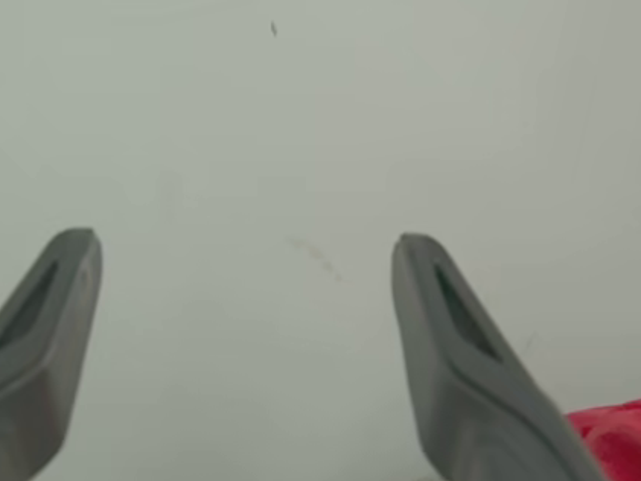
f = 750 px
The real-world distance between the spot at pixel [101, 113] and the spot at pixel [134, 84] is approximately 0.031 m.
The estimated distance from the spot at pixel [236, 318] to the spot at pixel [518, 305] is 0.211 m.
Measured in 3D, the distance from the spot at pixel [382, 425] to the spot at pixel [131, 11] is 0.363 m.
Seen from the camera, the spot at pixel [101, 113] lies at a depth of 0.496 m.
The z-distance from the camera to the spot at pixel [134, 84] is 0.492 m.
The range from the camera to the spot at pixel [236, 318] is 0.553 m.
